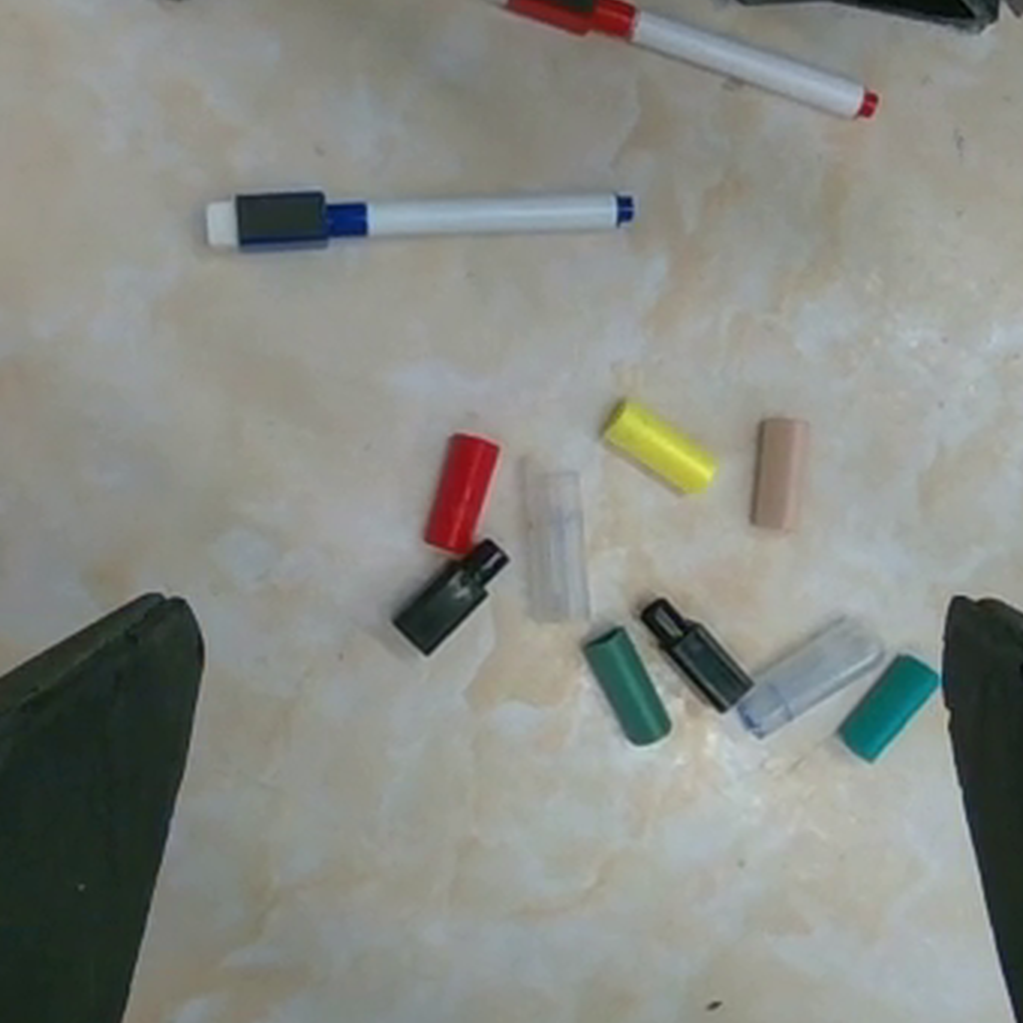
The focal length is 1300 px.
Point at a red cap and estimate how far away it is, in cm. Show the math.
Pixel: (467, 452)
Edge pixels: (445, 553), (477, 437)
Apparent span = sqrt((477 - 445)^2 + (553 - 437)^2) = 120 px
Physical span ≈ 3.1 cm
Depth = focal length * physical span / apparent span = 1300 * 3.1 / 120 = 33.6 cm
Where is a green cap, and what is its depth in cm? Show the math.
Pixel: (612, 651)
Edge pixels: (602, 637), (654, 742)
Apparent span = sqrt((654 - 602)^2 + (742 - 637)^2) = 117 px
Physical span ≈ 3.1 cm
Depth = focal length * physical span / apparent span = 1300 * 3.1 / 117 = 34.4 cm
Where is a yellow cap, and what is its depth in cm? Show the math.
Pixel: (645, 437)
Edge pixels: (614, 418), (710, 481)
Apparent span = sqrt((710 - 614)^2 + (481 - 418)^2) = 115 px
Physical span ≈ 3.1 cm
Depth = focal length * physical span / apparent span = 1300 * 3.1 / 115 = 35.0 cm
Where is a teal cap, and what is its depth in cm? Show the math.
Pixel: (904, 687)
Edge pixels: (853, 752), (922, 665)
Apparent span = sqrt((922 - 853)^2 + (752 - 665)^2) = 111 px
Physical span ≈ 3.1 cm
Depth = focal length * physical span / apparent span = 1300 * 3.1 / 111 = 36.3 cm
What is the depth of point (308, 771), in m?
0.338
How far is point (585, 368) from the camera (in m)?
0.354
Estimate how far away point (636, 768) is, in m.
0.352
